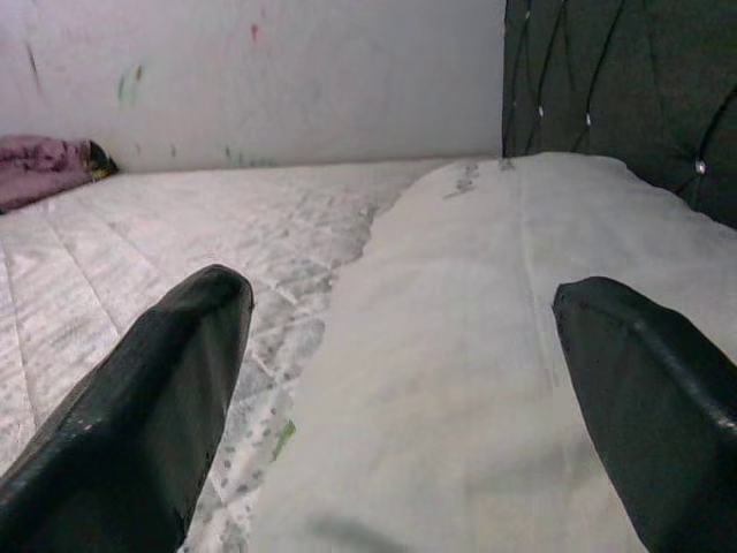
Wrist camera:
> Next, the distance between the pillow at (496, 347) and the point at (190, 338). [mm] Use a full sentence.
From the pillow at (496, 347) to the point at (190, 338) it is 173 millimeters.
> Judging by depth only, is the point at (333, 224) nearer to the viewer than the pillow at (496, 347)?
nope
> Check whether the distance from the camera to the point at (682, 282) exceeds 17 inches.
nope
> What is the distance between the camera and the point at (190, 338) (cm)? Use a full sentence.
Looking through the camera, the point at (190, 338) is about 7.1 centimeters away.
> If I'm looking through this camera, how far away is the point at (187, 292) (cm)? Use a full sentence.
From where the picture was taken, the point at (187, 292) is about 8.3 centimeters away.
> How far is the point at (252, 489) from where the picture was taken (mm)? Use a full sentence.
The camera is separated from the point at (252, 489) by 343 millimeters.
